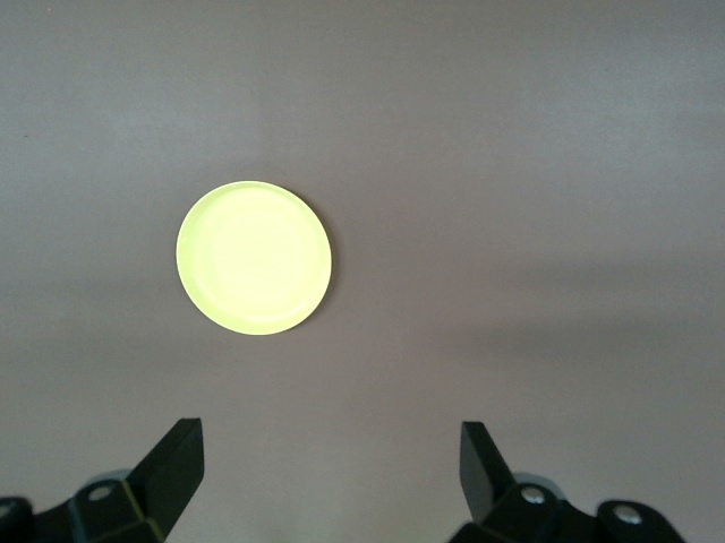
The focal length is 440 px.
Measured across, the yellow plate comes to 18.5 centimeters.
